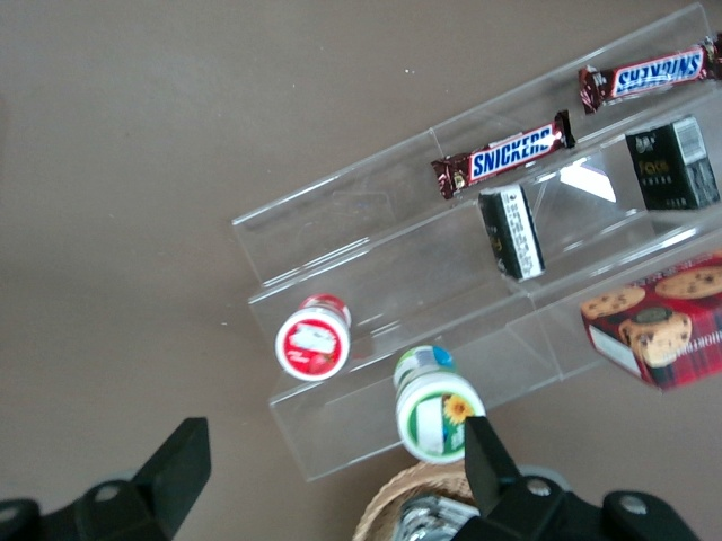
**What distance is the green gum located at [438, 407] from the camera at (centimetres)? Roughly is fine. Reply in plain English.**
Seen from the camera, the green gum located at [438, 407] lies at a depth of 27 centimetres.

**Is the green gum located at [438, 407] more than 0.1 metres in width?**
no

